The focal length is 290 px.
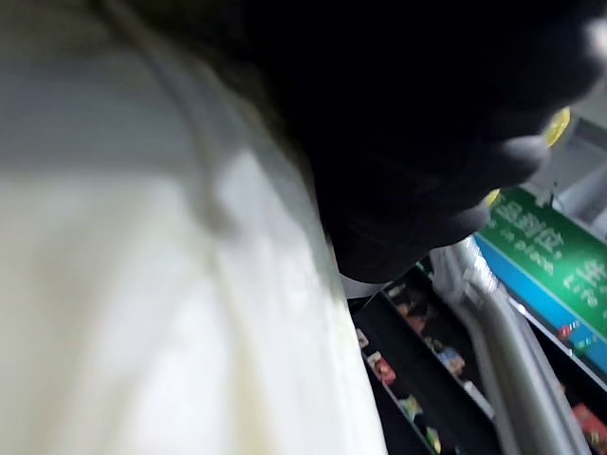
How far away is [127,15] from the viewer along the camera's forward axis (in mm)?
97

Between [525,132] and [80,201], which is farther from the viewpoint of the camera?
[525,132]

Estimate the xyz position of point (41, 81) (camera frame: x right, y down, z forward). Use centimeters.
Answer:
(-7.3, -4.2, 7.7)

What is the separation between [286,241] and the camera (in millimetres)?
101

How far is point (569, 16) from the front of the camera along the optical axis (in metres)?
0.076

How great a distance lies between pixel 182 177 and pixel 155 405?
0.198ft

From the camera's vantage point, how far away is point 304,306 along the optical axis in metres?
0.097

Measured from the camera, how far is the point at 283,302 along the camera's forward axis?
0.092 metres

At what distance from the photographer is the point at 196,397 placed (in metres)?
0.069

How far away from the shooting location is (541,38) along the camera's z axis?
0.078 meters

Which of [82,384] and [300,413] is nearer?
[82,384]

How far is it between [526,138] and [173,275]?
4.96 inches

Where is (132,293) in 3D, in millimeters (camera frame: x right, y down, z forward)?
(-43, 14, 69)

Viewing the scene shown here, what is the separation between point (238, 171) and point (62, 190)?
0.152 ft

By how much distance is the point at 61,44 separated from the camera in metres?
0.084

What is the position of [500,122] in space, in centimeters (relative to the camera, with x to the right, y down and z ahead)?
(6.4, -3.8, 9.7)

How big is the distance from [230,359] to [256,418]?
0.016m

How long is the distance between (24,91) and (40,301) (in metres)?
0.056

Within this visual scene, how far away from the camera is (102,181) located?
2.99 inches

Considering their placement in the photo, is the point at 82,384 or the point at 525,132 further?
the point at 525,132

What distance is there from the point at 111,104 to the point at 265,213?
55mm
